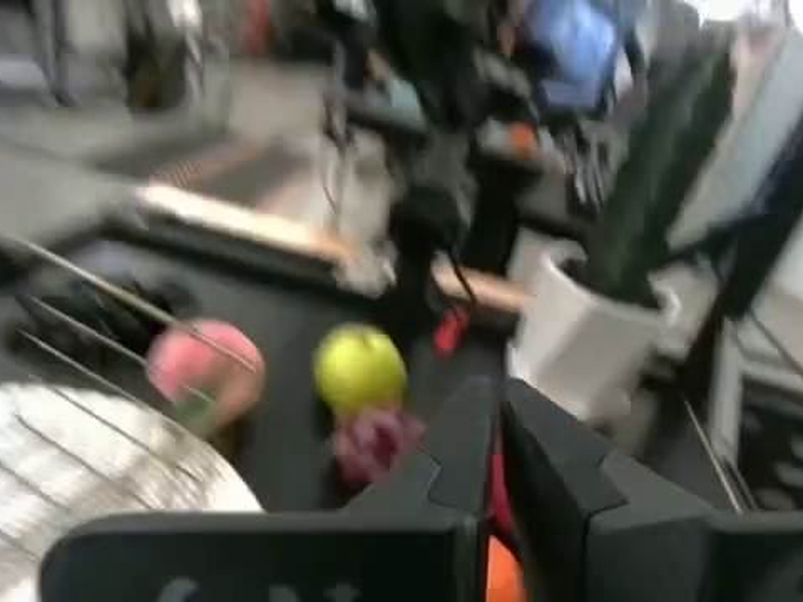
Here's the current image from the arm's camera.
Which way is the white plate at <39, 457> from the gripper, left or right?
left
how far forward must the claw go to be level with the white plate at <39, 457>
19 cm
